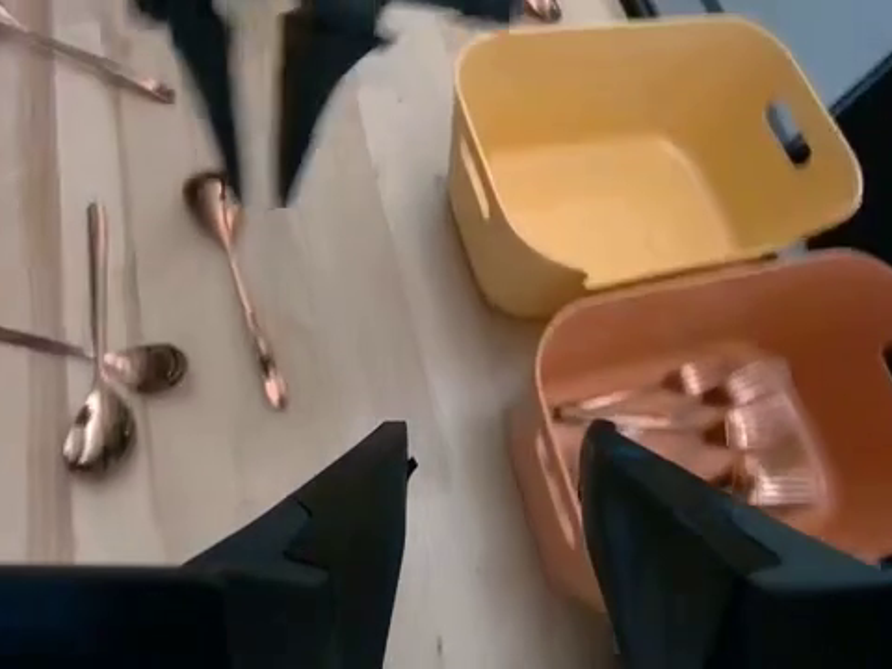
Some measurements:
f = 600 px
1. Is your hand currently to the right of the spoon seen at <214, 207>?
Yes.
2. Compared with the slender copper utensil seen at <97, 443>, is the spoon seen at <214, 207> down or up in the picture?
Up.
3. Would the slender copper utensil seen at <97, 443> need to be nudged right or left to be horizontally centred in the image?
Right.
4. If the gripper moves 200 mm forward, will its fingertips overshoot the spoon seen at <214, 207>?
No.
